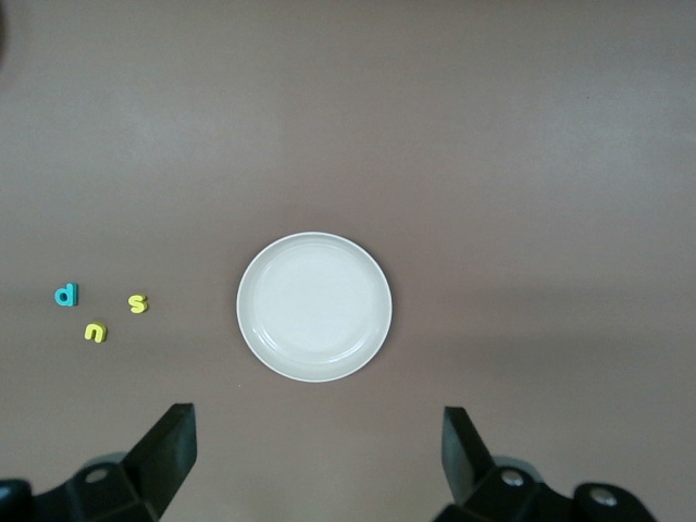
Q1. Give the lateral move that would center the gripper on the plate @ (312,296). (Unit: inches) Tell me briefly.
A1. Seen from the wrist camera, the plate @ (312,296) is offset from the fingertips by 1.4in left.

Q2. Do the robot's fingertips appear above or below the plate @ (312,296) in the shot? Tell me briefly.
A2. In the shot, the robot's fingertips are below the plate @ (312,296).

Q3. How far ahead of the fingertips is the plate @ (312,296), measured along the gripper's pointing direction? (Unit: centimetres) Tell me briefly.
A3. Depth-wise, along the approach, the plate @ (312,296) lies in front of the fingers by 38.9cm.

